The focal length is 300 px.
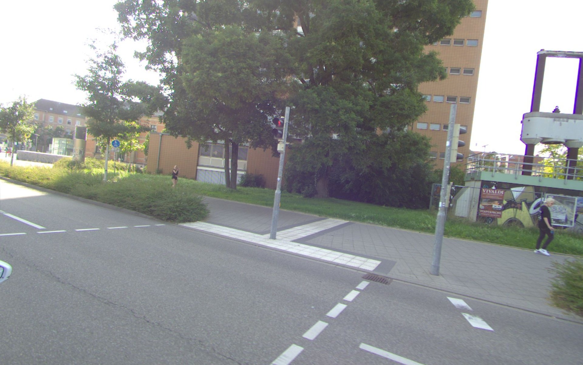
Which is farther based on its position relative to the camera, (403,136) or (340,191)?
(340,191)

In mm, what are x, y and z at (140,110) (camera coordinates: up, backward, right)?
(3032, -11848, -6015)

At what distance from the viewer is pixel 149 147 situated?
34136 mm

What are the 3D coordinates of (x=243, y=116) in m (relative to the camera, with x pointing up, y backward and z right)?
(3.62, -15.28, -2.52)

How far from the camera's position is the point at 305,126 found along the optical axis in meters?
15.0

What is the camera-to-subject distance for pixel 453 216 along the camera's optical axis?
13975mm

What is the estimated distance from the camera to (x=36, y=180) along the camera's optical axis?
13968 mm

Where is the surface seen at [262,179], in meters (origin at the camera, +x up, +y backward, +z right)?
(1.10, -30.95, -3.12)

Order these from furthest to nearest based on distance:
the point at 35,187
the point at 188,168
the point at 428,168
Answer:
the point at 188,168
the point at 428,168
the point at 35,187

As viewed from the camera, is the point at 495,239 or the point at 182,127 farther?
the point at 182,127

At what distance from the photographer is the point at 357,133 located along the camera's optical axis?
16.4 m

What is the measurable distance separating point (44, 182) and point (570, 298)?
18065 mm

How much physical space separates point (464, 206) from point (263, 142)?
36.5 feet

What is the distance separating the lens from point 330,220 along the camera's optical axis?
12679 millimetres

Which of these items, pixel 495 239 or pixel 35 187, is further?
pixel 35 187

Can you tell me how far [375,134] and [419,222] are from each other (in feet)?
16.9

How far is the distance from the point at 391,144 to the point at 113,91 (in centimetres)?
1281

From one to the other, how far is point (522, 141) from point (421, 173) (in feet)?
20.5

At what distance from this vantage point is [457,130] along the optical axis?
6414 mm

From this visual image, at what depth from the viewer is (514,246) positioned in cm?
1061

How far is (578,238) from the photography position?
12217 millimetres

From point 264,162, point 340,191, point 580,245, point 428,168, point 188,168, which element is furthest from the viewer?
point 188,168

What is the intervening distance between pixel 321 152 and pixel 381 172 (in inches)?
359
